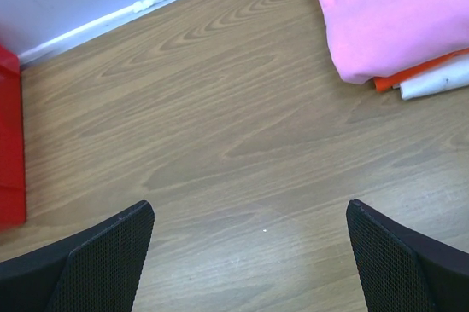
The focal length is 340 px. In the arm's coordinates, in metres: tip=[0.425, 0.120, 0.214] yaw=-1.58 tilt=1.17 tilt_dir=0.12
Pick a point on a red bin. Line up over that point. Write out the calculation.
Red bin: at (5, 169)
Spot straight below the gripper: (312, 236)
Error right in the image ~ -0.371 m
Error up in the image ~ 0.090 m
Image right, in the arm's axes = (cos(yaw), sin(yaw)) = (cos(-1.58), sin(-1.58)) = (-0.009, -1.000)
Image up, in the arm's axes = (-sin(yaw), cos(yaw)) = (1.000, -0.009)
Move = error right * image right + error up * image up = -0.371 * (-0.009, -1.000) + 0.090 * (1.000, -0.009) = (0.093, 0.370) m
New position = tip + move = (0.425, 0.120) + (0.093, 0.370) = (0.518, 0.490) m
Length of the move = sqrt(0.093**2 + 0.370**2) = 0.382 m
Lined up before the move (within 0.02 m)? 0.382 >= 0.02, so no
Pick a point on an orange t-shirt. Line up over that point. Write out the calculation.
Orange t-shirt: at (383, 83)
Spot straight below the gripper: (312, 236)
Error right in the image ~ 0.080 m
Error up in the image ~ 0.142 m
Image right, in the arm's axes = (cos(yaw), sin(yaw)) = (cos(-1.58), sin(-1.58)) = (-0.009, -1.000)
Image up, in the arm's axes = (-sin(yaw), cos(yaw)) = (1.000, -0.009)
Move = error right * image right + error up * image up = 0.080 * (-0.009, -1.000) + 0.142 * (1.000, -0.009) = (0.141, -0.081) m
New position = tip + move = (0.425, 0.120) + (0.141, -0.081) = (0.566, 0.039) m
Length of the move = sqrt(0.141**2 + (-0.081)**2) = 0.163 m
Lined up before the move (within 0.02 m)? 0.163 >= 0.02, so no
